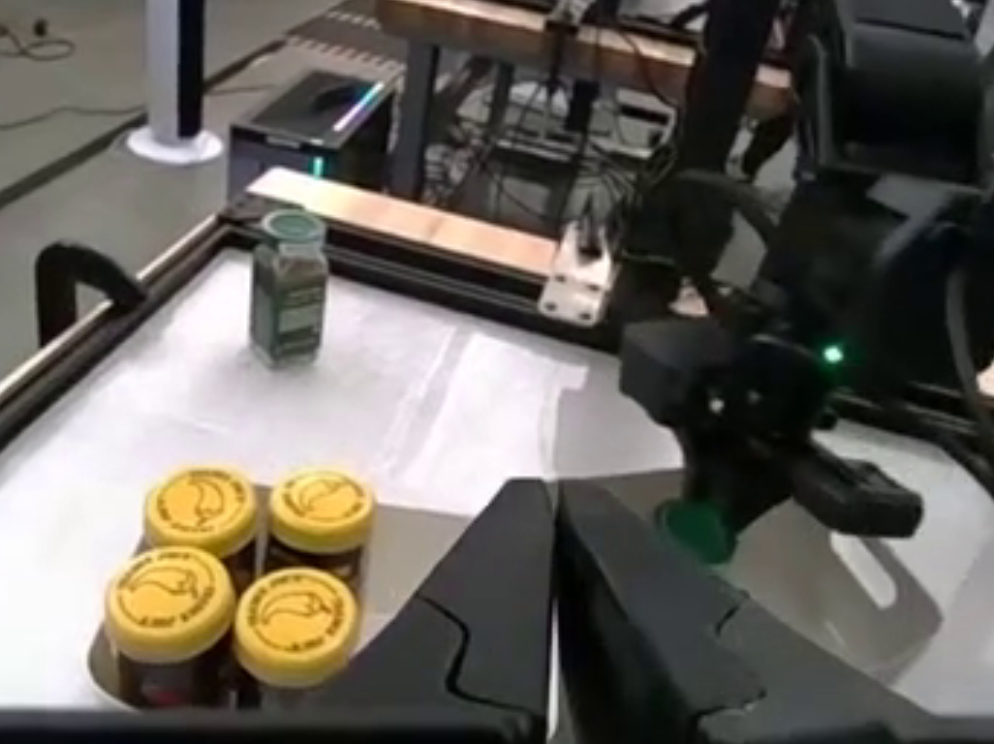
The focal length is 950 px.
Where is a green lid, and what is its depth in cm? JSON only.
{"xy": [687, 512], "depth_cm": 47.4}
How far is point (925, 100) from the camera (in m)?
0.406
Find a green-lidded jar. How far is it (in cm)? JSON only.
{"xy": [286, 263], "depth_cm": 65.4}
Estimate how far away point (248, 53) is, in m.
3.925
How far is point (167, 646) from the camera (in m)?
0.357
